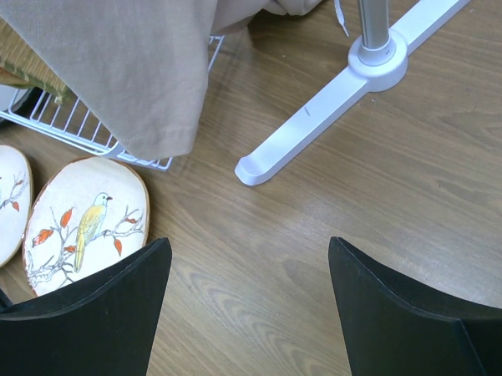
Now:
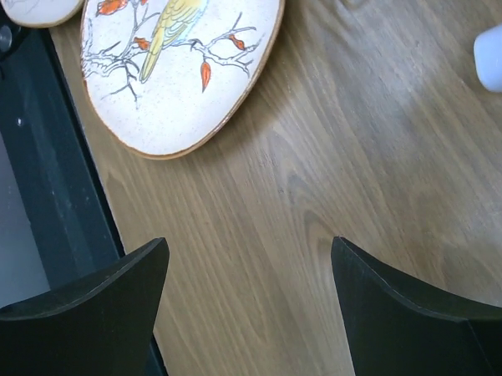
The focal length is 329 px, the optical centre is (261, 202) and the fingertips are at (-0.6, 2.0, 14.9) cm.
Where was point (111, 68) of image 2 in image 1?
[51, 274]
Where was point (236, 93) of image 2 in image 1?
[140, 245]
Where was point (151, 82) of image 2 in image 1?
[83, 268]
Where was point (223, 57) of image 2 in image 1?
[125, 231]
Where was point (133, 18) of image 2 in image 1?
[59, 238]
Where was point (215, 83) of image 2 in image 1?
[126, 247]
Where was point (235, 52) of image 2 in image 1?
[131, 225]
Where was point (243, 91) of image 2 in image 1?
[142, 241]
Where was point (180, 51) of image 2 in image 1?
[98, 241]
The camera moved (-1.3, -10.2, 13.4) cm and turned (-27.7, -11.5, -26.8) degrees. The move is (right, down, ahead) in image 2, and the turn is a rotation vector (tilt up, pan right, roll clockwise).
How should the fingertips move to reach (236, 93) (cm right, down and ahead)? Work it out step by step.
In image 1: (140, 245)
Lens distortion: small
Without the rotation = (140, 245) rotated by (27.7, 11.5, 26.8) degrees = (234, 40)
Disparity in y = 40 - 93 = -53 px
Pixels from centre = 40 - 202 = -162 px
Depth = (focal length · move down - pixels from centre · move ahead) / disparity = (329 · (-10.2) - (-162) · 13.4) / (-53) = (-3355.8 - (-2170.8)) / (-53) = -1185 / (-53) = 22.4 cm
Right of the camera = (x - centre x) · depth / focal length = (236 - 261) · 22.4 / 329 = -1.7 cm
Down from the camera = (y - centre y) · depth / focal length = (93 - 202) · 22.4 / 329 = -7.4 cm
From the fingertips = (right, down, depth) - fingertips = (-1.7, -7.4, 22.4) - (-0.6, 2.0, 14.9) = (-1.1, -9.4, 7.5) cm
Between the fingers? no
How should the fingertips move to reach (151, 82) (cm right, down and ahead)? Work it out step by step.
In image 1: (83, 268)
Lens distortion: small
Without the rotation = (83, 268) rotated by (27.7, 11.5, 26.8) degrees = (177, 39)
Disparity in y = 39 - 82 = -43 px
Pixels from centre = 39 - 202 = -163 px
Depth = (focal length · move down - pixels from centre · move ahead) / disparity = (329 · (-10.2) - (-163) · 13.4) / (-43) = (-3355.8 - (-2184.2)) / (-43) = -1171.6 / (-43) = 27.2 cm
Right of the camera = (x - centre x) · depth / focal length = (151 - 261) · 27.2 / 329 = -9.1 cm
Down from the camera = (y - centre y) · depth / focal length = (82 - 202) · 27.2 / 329 = -9.9 cm
From the fingertips = (right, down, depth) - fingertips = (-9.1, -9.9, 27.2) - (-0.6, 2.0, 14.9) = (-8.5, -11.9, 12.3) cm
Between the fingers? no
